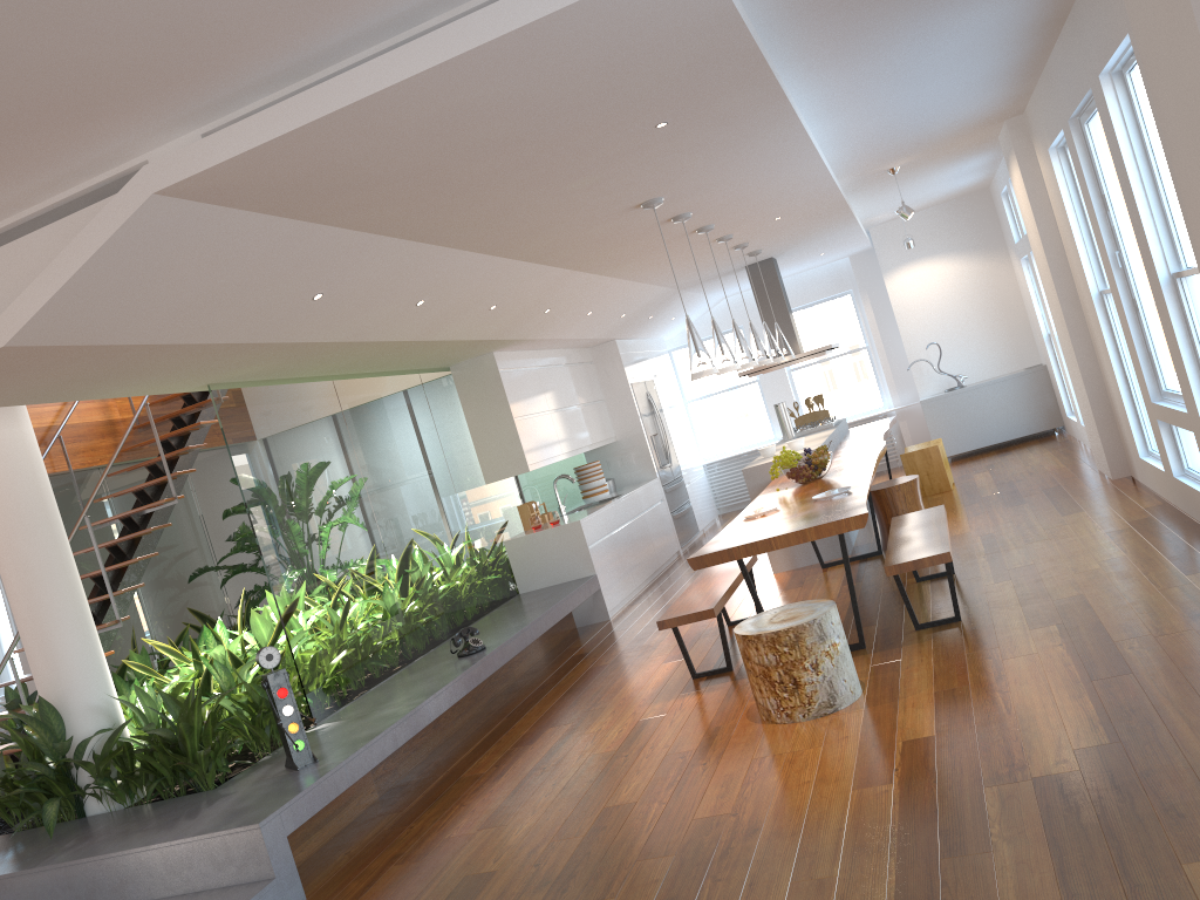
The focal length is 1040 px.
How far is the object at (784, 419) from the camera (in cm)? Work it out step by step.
Endpoints: (780, 402), (789, 440)
True size: about 36.7 cm
Apparent size = sqrt((789 - 780)^2 + (440 - 402)^2) = 39 px
Distance from the camera = focal length * true size / apparent size = 1040 * 36.7 / 39 = 978.7 cm
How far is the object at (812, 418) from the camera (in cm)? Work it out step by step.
Endpoints: (794, 424), (830, 415)
True size: about 37.1 cm
Apparent size = sqrt((830 - 794)^2 + (424 - 415)^2) = 37 px
Distance from the camera = focal length * true size / apparent size = 1040 * 37.1 / 37 = 1042.8 cm
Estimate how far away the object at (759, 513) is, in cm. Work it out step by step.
Endpoints: (743, 518), (778, 508)
True size: about 20.6 cm
Apparent size = sqrt((778 - 743)^2 + (518 - 508)^2) = 36 px
Distance from the camera = focal length * true size / apparent size = 1040 * 20.6 / 36 = 595.1 cm
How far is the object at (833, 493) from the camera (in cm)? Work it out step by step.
Endpoints: (812, 496), (851, 490)
True size: about 21.7 cm
Apparent size = sqrt((851 - 812)^2 + (496 - 490)^2) = 39 px
Distance from the camera = focal length * true size / apparent size = 1040 * 21.7 / 39 = 578.7 cm
